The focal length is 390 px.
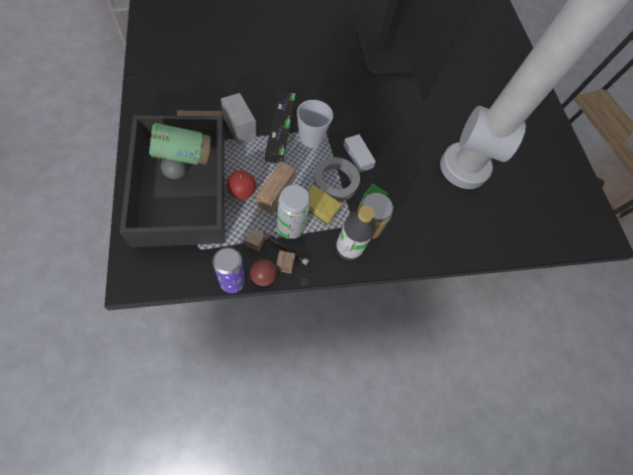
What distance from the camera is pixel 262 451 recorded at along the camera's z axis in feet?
4.091

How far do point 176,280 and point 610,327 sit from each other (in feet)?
5.513

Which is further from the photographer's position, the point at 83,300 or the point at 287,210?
the point at 83,300

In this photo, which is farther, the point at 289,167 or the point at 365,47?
the point at 365,47

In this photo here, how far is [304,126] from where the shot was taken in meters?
0.939

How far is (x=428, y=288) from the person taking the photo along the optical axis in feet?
5.076

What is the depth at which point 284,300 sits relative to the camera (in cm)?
145.8

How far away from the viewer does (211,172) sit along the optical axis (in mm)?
950

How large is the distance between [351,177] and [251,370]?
2.540 ft

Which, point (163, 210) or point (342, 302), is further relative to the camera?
point (342, 302)

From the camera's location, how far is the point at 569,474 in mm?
1328

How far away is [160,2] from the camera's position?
3.851ft

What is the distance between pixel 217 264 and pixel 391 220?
44.8 centimetres

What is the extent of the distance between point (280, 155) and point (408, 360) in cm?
90.4

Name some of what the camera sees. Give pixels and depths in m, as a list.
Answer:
- block (254,239): 0.860 m
- ball (263,272): 0.808 m
- jar (293,211): 0.784 m

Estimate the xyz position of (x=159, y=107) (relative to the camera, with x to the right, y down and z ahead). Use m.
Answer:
(-0.408, -0.338, 1.015)

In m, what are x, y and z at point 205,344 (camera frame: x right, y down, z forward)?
(-0.387, 0.374, 1.359)

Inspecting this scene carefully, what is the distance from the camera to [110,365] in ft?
4.253
